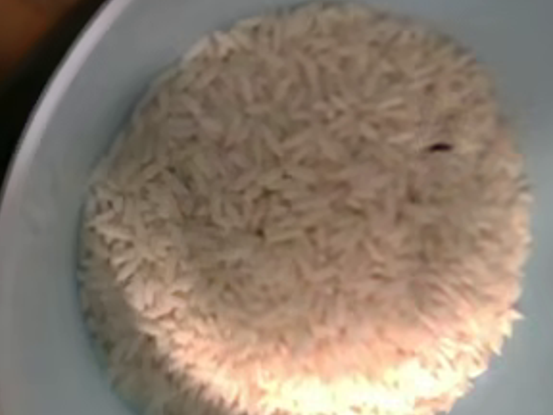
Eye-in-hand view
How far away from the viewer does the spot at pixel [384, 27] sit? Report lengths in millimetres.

The spot at pixel [384, 27] sits about 120 millimetres away.

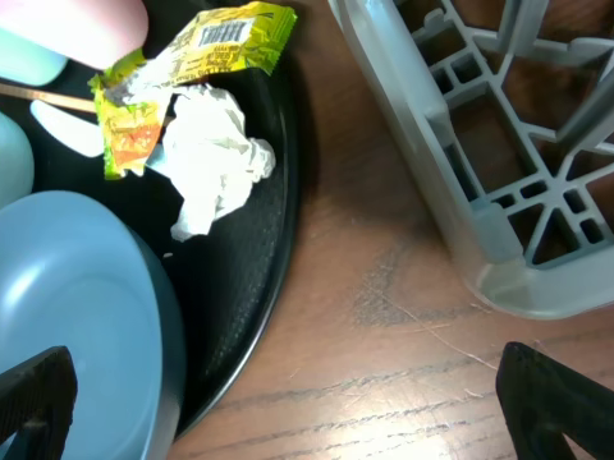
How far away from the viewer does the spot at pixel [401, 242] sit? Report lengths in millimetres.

The spot at pixel [401, 242] sits about 211 millimetres away.

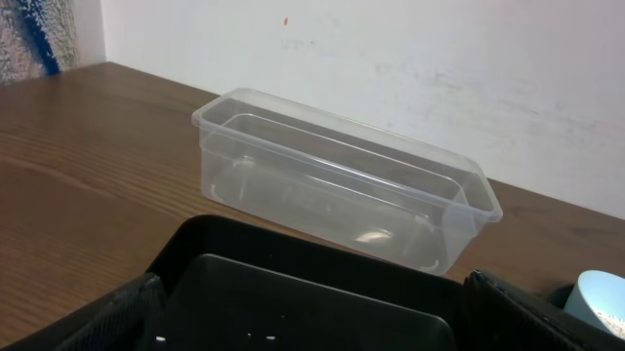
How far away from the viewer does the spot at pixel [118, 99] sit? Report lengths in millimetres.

The spot at pixel [118, 99] sits about 518 millimetres away.

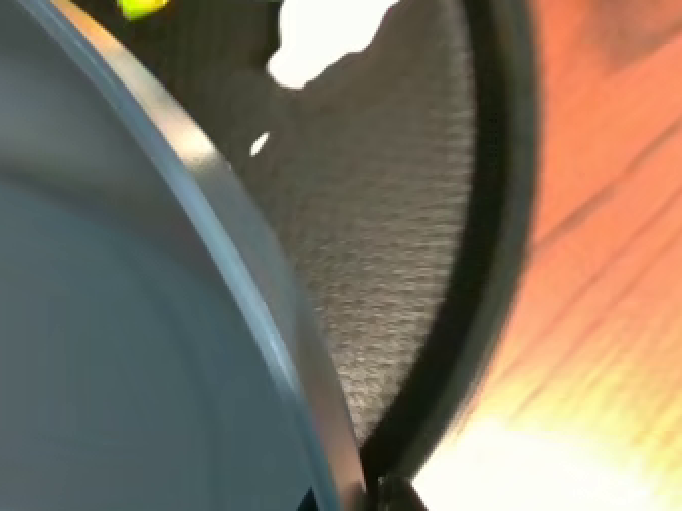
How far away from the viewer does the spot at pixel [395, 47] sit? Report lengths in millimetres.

The spot at pixel [395, 47] sits about 206 millimetres away.

